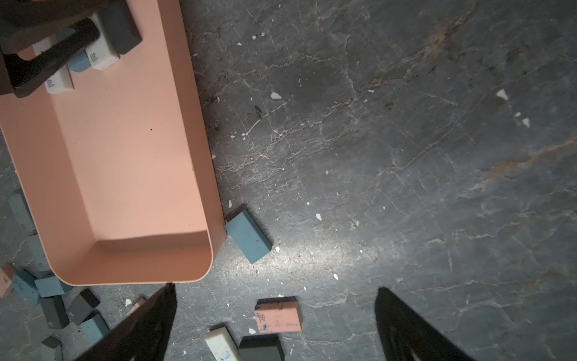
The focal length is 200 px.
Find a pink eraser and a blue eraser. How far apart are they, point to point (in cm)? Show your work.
Pink eraser: at (277, 316), depth ≈ 20.1 cm
Blue eraser: at (243, 229), depth ≈ 19.2 cm
Difference across the image ≈ 8.9 cm
Depth difference = 20.1 − 19.2 = 0.9 cm
Distance = √(difference across the image² + depth difference²) = √(8.9² + 0.9²) = 8.9 cm
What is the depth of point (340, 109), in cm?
16.7
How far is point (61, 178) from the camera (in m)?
0.218
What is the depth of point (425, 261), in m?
0.175
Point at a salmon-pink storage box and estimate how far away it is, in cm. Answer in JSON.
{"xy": [109, 144], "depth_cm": 21.3}
